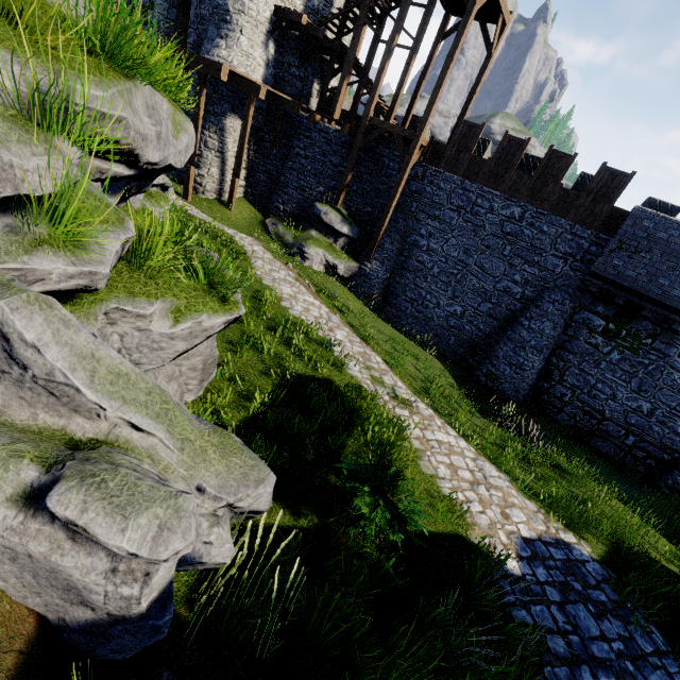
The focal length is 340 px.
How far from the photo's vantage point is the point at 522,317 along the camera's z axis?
49.9 feet

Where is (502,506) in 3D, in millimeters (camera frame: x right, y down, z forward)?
(3152, 3234, 6613)

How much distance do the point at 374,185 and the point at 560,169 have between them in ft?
27.5

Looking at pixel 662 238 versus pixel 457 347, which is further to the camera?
pixel 457 347

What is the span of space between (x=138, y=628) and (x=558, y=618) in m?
5.77

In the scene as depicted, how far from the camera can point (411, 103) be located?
18.7 meters

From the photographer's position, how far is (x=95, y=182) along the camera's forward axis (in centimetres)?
429

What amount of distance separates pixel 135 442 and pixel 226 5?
72.0ft

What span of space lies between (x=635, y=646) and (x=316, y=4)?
27500mm

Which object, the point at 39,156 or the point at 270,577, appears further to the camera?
the point at 270,577

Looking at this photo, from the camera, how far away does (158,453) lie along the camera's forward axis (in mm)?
2605

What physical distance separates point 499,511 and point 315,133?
1888 centimetres

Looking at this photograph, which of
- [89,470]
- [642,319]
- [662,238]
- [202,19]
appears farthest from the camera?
[202,19]

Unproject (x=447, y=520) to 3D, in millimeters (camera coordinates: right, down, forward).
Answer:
(1779, 2971, 5609)

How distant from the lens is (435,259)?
17.2 m

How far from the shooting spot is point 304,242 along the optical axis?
17.3m

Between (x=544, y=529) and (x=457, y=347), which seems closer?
(x=544, y=529)

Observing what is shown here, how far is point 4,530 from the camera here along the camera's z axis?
6.37ft

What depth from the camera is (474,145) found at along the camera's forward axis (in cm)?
1507

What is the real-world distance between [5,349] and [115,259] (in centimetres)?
163

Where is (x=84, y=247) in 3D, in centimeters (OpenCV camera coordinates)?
(-235, -85, 312)

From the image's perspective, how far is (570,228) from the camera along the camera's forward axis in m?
14.0

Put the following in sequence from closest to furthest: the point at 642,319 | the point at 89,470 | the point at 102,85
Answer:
the point at 89,470, the point at 102,85, the point at 642,319
